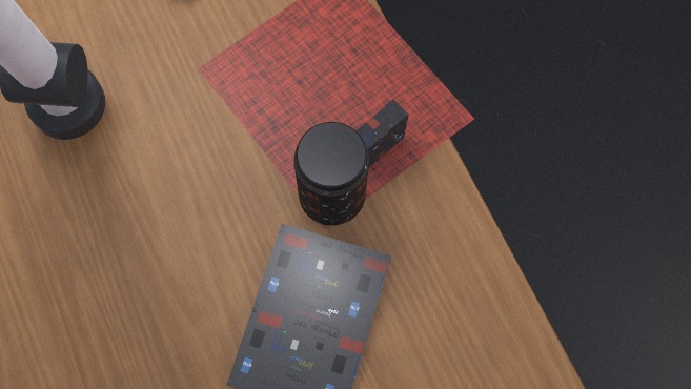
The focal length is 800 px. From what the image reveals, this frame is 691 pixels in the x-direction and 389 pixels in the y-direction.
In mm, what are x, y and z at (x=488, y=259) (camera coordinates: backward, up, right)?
(-1031, -83, 183)

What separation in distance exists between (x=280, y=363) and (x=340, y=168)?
0.842 ft

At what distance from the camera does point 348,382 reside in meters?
0.966

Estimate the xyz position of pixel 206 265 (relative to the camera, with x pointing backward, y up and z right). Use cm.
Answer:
(-102.4, -9.2, -18.0)

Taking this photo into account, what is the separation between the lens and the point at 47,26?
44.52 inches

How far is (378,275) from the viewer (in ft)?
3.307

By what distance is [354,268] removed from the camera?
1.011 metres

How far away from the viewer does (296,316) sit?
3.249 ft

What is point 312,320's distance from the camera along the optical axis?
98.9 cm

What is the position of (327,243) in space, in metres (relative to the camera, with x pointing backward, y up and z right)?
(-1.021, -0.063, -0.023)

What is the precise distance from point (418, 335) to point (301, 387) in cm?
16.0

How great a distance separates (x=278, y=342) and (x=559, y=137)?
1.148 metres

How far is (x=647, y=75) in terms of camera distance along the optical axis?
6.455 feet

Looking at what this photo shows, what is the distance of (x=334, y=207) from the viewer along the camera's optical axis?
3.155 ft

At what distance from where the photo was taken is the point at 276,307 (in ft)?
3.260

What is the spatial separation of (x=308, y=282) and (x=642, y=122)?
122.0 centimetres
